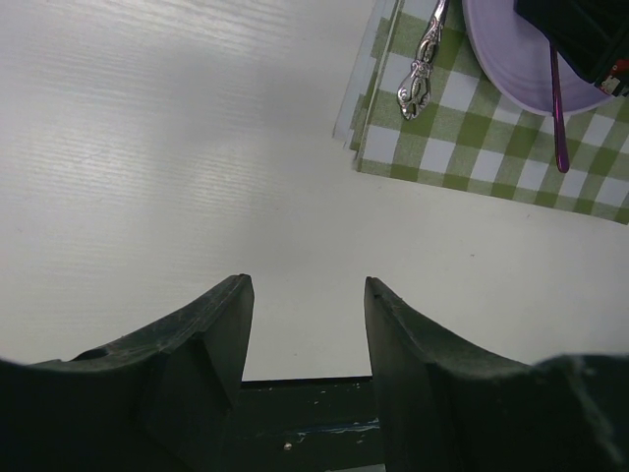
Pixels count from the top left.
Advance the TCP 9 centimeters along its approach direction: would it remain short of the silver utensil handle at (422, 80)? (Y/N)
Y
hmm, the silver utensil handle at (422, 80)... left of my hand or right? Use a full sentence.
Relative to the gripper, the silver utensil handle at (422, 80) is on the right.
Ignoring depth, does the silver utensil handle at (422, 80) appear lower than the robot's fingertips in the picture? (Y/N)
N.
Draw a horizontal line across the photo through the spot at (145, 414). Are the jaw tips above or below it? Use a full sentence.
The jaw tips appear above the spot at (145, 414) in the photo.
